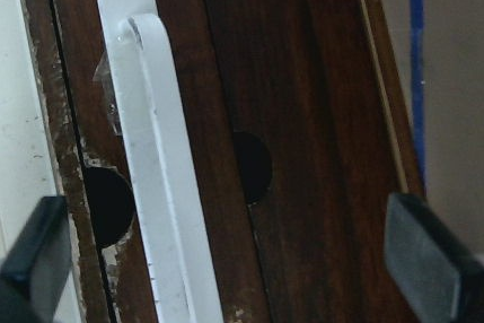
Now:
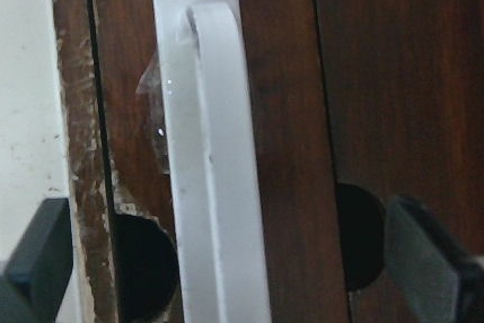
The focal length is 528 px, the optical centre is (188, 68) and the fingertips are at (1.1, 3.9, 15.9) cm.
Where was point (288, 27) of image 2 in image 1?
[191, 29]
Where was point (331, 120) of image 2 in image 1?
[225, 90]
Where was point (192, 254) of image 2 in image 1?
[144, 188]
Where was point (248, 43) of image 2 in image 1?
[170, 40]
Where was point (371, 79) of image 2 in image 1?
[248, 61]
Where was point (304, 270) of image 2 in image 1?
[218, 193]
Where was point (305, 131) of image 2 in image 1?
[208, 99]
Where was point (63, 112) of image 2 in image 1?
[41, 98]
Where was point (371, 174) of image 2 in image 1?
[254, 124]
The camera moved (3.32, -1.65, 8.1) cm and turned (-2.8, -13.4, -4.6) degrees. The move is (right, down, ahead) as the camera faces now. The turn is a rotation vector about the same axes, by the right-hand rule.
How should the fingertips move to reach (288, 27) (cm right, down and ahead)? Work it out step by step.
In image 1: (191, 29)
Lens distortion: small
Corrected for the turn = (191, 29) rotated by (2.8, 13.4, 4.6) degrees = (322, 7)
Shift in x = 322 - 288 = 34 px
Pixels from centre = 322 - 188 = 134 px
Depth = (focal length * move right - pixels from centre * move ahead) / shift = (528 * 3.32 - 134 * 8.1) / 34 = (1752.96 - 1085.4) / 34 = 667.56 / 34 = 19.6 cm
Right of the camera = (x - centre x) * depth / focal length = (288 - 188) * 19.6 / 528 = 3.7 cm
Down from the camera = (y - centre y) * depth / focal length = (27 - 68) * 19.6 / 528 = -1.5 cm
Offset = (right, down, depth) - fingertips = (3.7, -1.5, 19.6) - (1.1, 3.9, 15.9) = (2.6, -5.4, 3.7) cm
Would the fingertips close on that exact spot? no
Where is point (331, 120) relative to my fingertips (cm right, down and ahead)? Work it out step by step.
In image 1: (225, 90)
Lens distortion: small
Corrected for the turn = (225, 90) rotated by (2.8, 13.4, 4.6) degrees = (352, 73)
Shift in y = 73 - 120 = -47 px
Pixels from centre = 73 - 68 = 5 px
Depth = (focal length * move down - pixels from centre * move ahead) / shift = (528 * (-1.65) - 5 * 8.1) / (-47) = (-871.2 - 40.5) / (-47) = -911.7 / (-47) = 19.4 cm
Right of the camera = (x - centre x) * depth / focal length = (331 - 188) * 19.4 / 528 = 5.3 cm
Down from the camera = (y - centre y) * depth / focal length = (120 - 68) * 19.4 / 528 = 1.9 cm
Offset = (right, down, depth) - fingertips = (5.3, 1.9, 19.4) - (1.1, 3.9, 15.9) = (4.2, -2.0, 3.5) cm
Would the fingertips close on that exact spot? no
